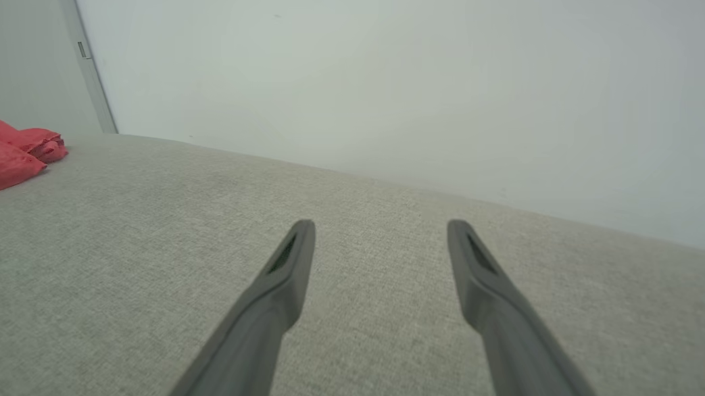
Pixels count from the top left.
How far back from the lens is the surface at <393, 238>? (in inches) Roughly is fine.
9
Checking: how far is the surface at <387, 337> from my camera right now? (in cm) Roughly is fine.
15
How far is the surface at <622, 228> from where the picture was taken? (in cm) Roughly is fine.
40
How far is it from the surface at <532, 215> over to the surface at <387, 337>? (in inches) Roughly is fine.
7
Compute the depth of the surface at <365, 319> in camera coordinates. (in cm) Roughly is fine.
16
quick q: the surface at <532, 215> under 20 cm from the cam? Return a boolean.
False
